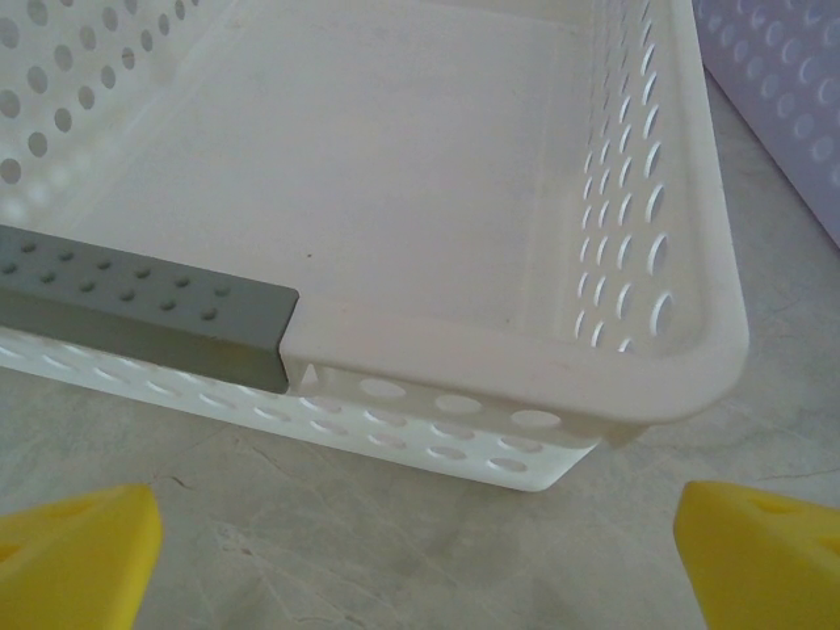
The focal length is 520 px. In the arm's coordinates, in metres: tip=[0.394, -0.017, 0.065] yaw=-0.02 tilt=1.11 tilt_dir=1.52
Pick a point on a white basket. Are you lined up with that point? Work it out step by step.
White basket: pixel (525, 356)
Spot straight below the gripper: (404, 568)
Gap right in the picture ≈ 0.012 m
Gap up in the picture ≈ 0.010 m
Picture right, in the arm's axes = (cos(yaw), sin(yaw)) = (cos(-0.02), sin(-0.02)) = (1.000, -0.020)
Picture up, in the arm's axes = (-sin(yaw), cos(yaw)) = (0.020, 1.000)
Move = gap right × picture right + gap up × picture up = 0.012 × (1.000, -0.020) + 0.010 × (0.020, 1.000) = (0.012, 0.010) m
Target = tip + move = (0.394, -0.017) + (0.012, 0.010) = (0.406, -0.007) m
Distance to move = √(0.012² + 0.010²) = 0.016 m
Lined up (within 0.02 m)? 0.016 < 0.02, so yes
